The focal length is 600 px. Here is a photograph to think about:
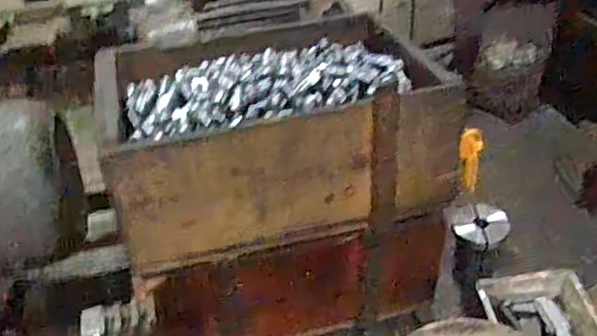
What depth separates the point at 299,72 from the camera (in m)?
0.623

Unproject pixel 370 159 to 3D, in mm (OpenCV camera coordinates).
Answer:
(74, -8, 610)

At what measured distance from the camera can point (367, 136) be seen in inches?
23.14

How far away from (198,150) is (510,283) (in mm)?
440

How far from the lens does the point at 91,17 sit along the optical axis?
1084 mm

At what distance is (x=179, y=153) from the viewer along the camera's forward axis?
22.35 inches

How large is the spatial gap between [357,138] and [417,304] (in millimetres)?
275

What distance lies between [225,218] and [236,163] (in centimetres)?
5.7

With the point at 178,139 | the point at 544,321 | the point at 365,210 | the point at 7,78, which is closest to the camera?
the point at 178,139

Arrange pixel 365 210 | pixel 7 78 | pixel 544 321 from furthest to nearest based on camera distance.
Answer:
pixel 7 78, pixel 544 321, pixel 365 210

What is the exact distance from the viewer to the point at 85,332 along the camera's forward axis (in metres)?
0.544

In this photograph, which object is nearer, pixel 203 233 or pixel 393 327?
pixel 203 233

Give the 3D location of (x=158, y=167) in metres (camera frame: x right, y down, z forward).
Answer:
(-0.133, 0.000, 0.565)

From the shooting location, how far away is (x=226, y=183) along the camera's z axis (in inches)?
22.75

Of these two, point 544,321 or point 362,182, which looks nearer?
point 362,182

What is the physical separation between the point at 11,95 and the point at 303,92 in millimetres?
868

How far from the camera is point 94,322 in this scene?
1.817 feet

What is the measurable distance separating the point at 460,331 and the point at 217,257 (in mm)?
251

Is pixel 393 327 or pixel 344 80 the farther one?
pixel 393 327

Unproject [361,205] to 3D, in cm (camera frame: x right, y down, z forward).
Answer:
(6.7, 3.9, 63.2)

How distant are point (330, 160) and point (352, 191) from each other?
0.055 m

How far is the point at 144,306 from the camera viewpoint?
560 millimetres

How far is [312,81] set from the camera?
23.97 inches
